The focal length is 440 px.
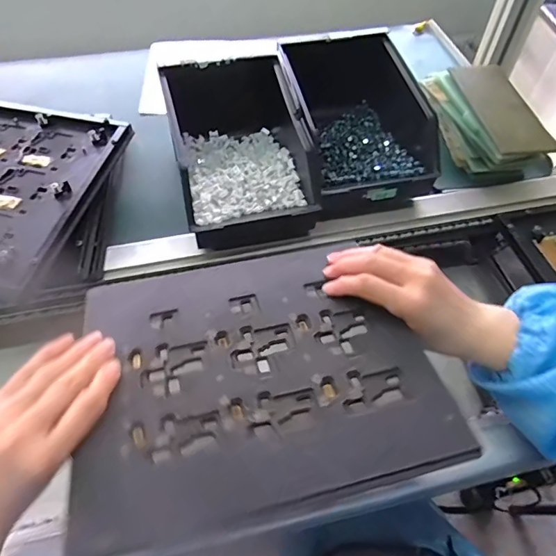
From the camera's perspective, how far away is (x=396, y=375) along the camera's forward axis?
0.344 m

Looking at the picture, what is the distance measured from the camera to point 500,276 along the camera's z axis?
621 mm

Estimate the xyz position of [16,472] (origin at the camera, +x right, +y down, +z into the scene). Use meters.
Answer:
(-0.164, 0.122, 0.275)

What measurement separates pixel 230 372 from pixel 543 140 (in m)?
0.515

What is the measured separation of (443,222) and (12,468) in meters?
0.524

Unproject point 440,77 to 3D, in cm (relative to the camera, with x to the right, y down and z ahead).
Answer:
(24.1, -29.6, 64.7)

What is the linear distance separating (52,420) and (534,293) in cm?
38.9

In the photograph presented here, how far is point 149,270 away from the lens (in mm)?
520

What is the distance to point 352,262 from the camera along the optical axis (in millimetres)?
393

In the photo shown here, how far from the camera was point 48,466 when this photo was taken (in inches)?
11.15

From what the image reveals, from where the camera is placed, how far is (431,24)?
0.829 meters

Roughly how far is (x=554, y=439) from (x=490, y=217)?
0.308 metres

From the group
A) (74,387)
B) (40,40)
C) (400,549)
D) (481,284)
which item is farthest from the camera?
(40,40)

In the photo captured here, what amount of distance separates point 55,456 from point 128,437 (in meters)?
0.046

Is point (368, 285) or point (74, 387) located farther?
point (368, 285)

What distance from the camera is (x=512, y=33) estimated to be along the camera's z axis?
661 mm

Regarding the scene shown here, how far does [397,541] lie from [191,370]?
1.002ft

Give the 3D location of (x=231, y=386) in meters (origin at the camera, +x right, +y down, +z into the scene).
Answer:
(-0.035, 0.083, 0.336)

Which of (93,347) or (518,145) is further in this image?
(518,145)

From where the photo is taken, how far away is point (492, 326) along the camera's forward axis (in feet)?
1.245

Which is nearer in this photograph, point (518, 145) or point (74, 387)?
point (74, 387)

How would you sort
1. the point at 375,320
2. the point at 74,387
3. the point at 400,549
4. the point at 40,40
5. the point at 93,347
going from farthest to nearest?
the point at 40,40
the point at 400,549
the point at 375,320
the point at 93,347
the point at 74,387

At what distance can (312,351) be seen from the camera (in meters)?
0.355
